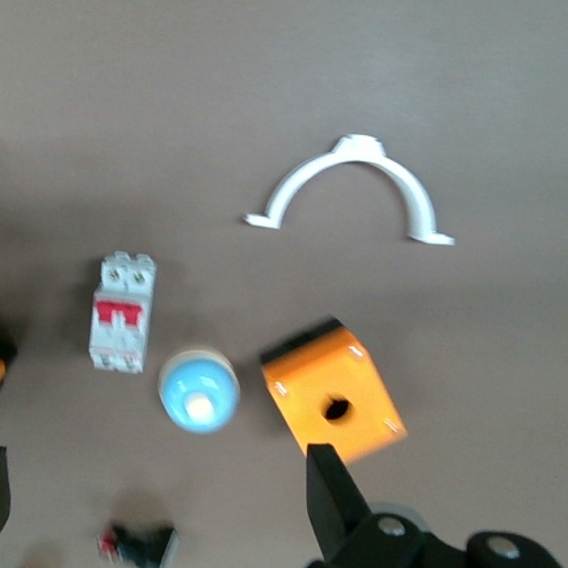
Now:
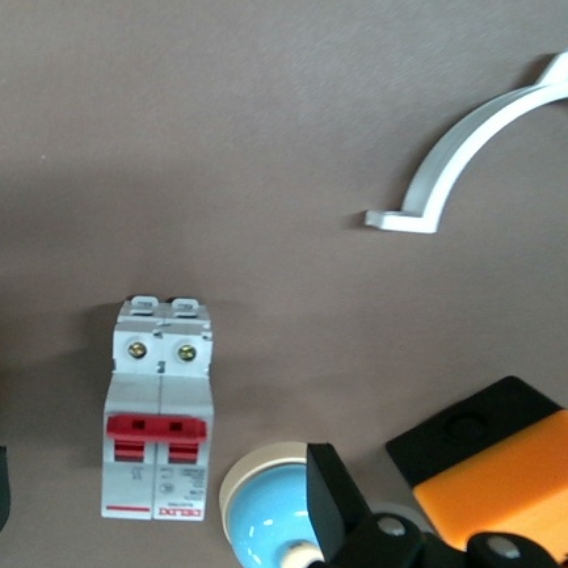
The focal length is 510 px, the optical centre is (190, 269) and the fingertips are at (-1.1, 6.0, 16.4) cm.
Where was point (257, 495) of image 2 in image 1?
[178, 370]
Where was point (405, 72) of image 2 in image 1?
[267, 141]
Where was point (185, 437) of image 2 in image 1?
[132, 311]
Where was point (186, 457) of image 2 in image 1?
[132, 321]
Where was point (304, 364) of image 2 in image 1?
[211, 299]
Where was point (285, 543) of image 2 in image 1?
[189, 392]
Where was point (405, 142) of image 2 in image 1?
[267, 177]
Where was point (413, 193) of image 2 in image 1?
[270, 205]
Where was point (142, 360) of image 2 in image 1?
[116, 282]
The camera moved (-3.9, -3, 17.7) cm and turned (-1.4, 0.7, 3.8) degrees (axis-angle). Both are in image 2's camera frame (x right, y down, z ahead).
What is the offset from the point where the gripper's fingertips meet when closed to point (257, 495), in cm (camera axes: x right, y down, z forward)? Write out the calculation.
Match in image 1: (178, 370)
Lens distortion: small
Without the rotation = (178, 370) rotated by (1.4, -0.7, -3.8) degrees = (178, 358)
Parallax in y = 358 - 495 = -137 px
Pixels from centre = 358 - 269 = 89 px
Depth = (focal length * move down - pixels from centre * move ahead) / parallax = (510 * (-3) - 89 * 17.7) / (-137) = (-1530 - 1575.3) / (-137) = -3105.3 / (-137) = 22.7 cm
Right of the camera = (x - centre x) * depth / focal length = (257 - 190) * 22.7 / 510 = 3.0 cm
Down from the camera = (y - centre y) * depth / focal length = (495 - 269) * 22.7 / 510 = 10.1 cm
Offset = (right, down, depth) - fingertips = (3.0, 10.1, 22.7) - (-1.1, 6.0, 16.4) = (4.1, 4.1, 6.3) cm
Between the fingers? no
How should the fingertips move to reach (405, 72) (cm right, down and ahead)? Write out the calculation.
Match in image 1: (267, 141)
Lens distortion: small
Without the rotation = (267, 141) rotated by (1.4, -0.7, -3.8) degrees = (252, 123)
Parallax in x = 252 - 405 = -153 px
Pixels from centre = 252 - 190 = 62 px
Depth = (focal length * move right - pixels from centre * move ahead) / parallax = (510 * (-3.9) - 62 * 17.7) / (-153) = (-1989 - 1097.4) / (-153) = -3086.4 / (-153) = 20.2 cm
Right of the camera = (x - centre x) * depth / focal length = (405 - 190) * 20.2 / 510 = 8.5 cm
Down from the camera = (y - centre y) * depth / focal length = (72 - 269) * 20.2 / 510 = -7.8 cm
Offset = (right, down, depth) - fingertips = (8.5, -7.8, 20.2) - (-1.1, 6.0, 16.4) = (9.6, -13.8, 3.8) cm
Between the fingers? no
